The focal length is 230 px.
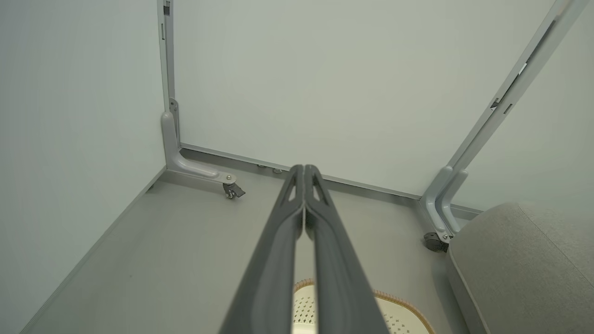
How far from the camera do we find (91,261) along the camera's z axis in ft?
1.645

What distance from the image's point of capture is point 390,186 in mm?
864

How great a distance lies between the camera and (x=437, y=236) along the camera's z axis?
0.764 m

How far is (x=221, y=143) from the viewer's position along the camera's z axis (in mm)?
786

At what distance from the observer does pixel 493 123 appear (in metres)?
0.718

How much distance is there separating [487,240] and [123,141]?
85.3 cm

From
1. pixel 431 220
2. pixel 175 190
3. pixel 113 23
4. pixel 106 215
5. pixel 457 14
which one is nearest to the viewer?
pixel 113 23

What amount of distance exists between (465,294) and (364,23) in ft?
2.397

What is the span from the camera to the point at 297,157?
2.649 feet

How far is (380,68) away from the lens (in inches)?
25.07

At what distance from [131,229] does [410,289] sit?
2.559ft

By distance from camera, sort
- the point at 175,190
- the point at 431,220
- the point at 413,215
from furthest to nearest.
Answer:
the point at 413,215 > the point at 431,220 > the point at 175,190

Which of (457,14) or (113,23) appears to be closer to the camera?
(113,23)

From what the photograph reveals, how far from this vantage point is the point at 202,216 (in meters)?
0.668

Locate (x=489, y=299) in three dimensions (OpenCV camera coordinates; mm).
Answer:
(423, 306, 477)

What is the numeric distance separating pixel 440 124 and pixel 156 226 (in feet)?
2.957

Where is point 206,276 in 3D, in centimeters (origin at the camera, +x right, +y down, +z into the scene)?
(-21.7, 27.8, 54.0)

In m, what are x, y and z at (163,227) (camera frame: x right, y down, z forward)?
(-0.366, 0.181, 0.614)

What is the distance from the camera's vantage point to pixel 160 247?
1.860ft

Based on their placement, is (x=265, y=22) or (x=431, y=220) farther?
(x=431, y=220)

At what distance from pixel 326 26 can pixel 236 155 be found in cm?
49.7

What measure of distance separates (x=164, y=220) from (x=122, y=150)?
0.810ft

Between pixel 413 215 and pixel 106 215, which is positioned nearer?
pixel 106 215
